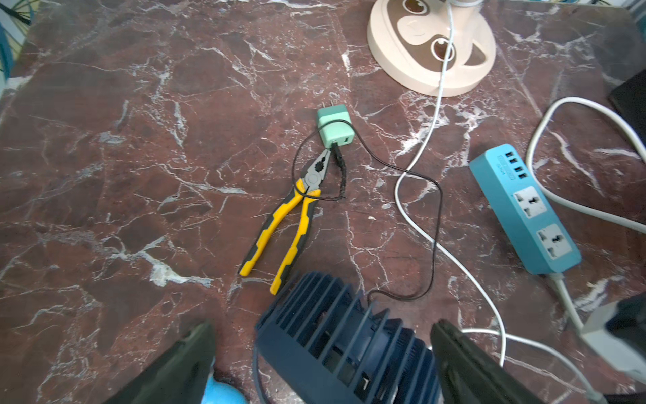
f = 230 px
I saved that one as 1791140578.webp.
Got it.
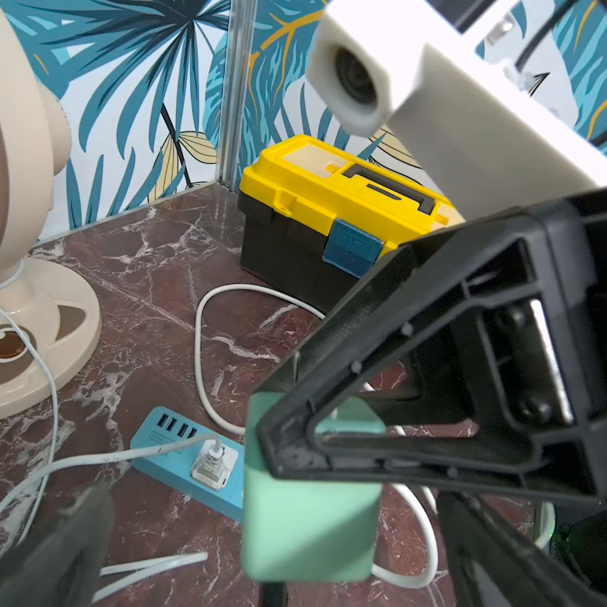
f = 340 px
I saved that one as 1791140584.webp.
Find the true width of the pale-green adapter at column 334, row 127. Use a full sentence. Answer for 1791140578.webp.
Width-wise, the pale-green adapter at column 334, row 127 comes in at 44mm.
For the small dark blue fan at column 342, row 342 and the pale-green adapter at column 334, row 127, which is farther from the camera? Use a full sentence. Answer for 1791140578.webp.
Of the small dark blue fan at column 342, row 342 and the pale-green adapter at column 334, row 127, the more distant from the viewpoint is the pale-green adapter.
